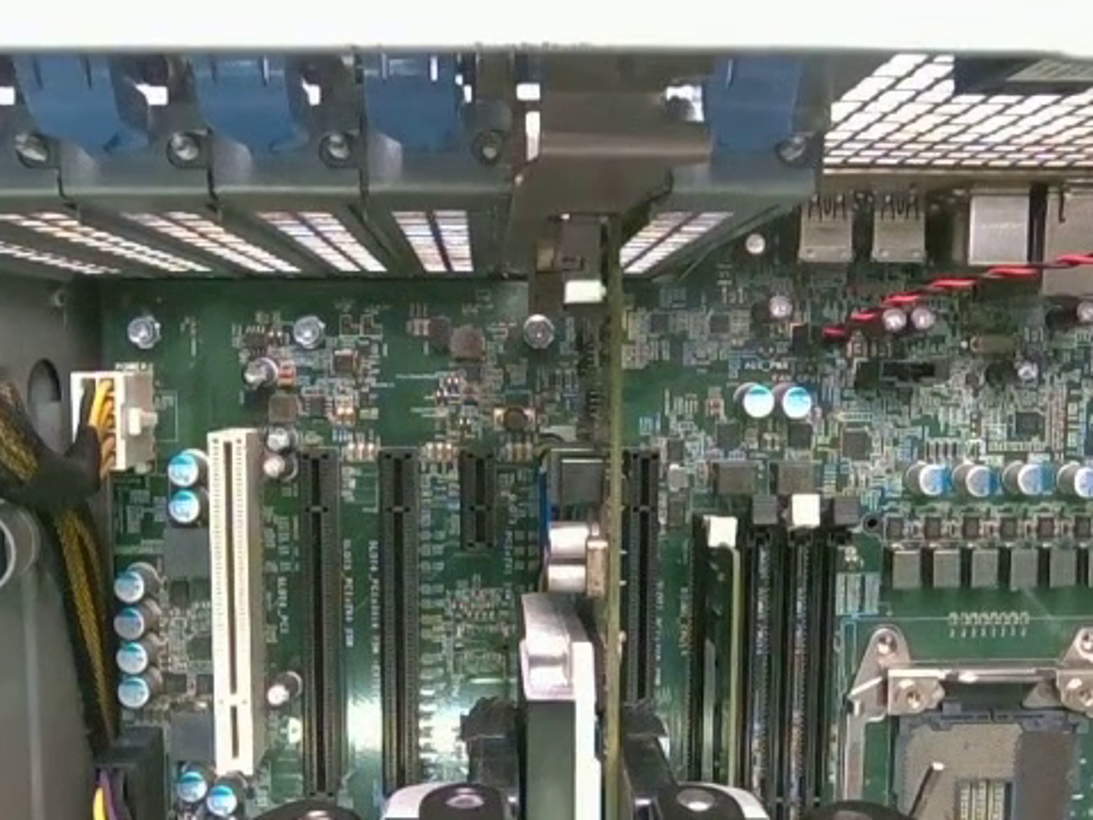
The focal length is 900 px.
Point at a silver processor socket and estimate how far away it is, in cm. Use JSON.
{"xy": [982, 755], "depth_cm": 23.9}
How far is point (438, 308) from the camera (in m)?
0.230
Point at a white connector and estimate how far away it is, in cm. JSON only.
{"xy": [237, 597], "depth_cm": 22.2}
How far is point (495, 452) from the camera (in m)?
0.232
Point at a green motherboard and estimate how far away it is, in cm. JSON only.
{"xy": [426, 559], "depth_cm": 23.4}
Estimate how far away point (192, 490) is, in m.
0.225
